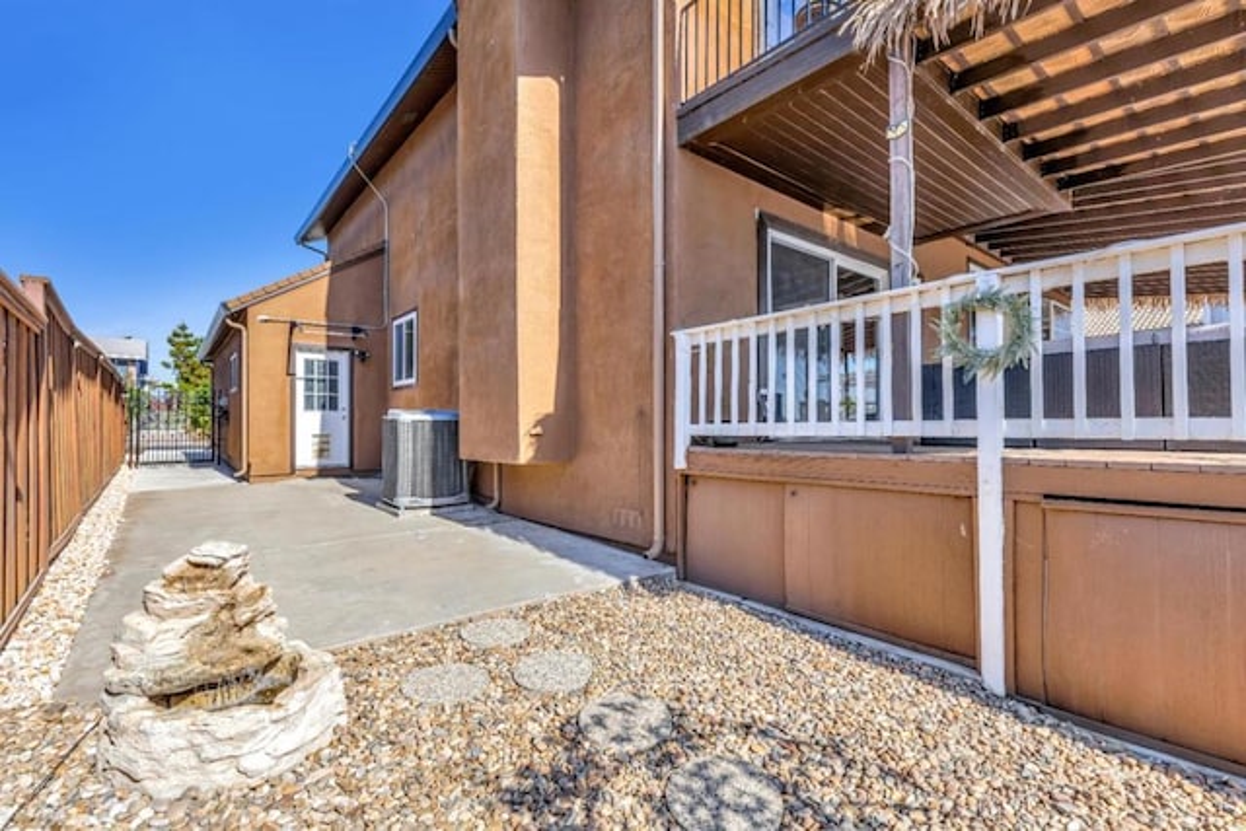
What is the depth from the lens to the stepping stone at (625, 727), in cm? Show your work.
Opposite edges: (577, 723), (672, 723)
Actual span parallel to the image plane ≈ 40.1 cm
Span in pixels = 672 - 577 = 95 px
Focal length ≈ 560 px
Depth = focal length · actual span / span in pixels = 560 · 40.1 / 95 = 236.4 cm
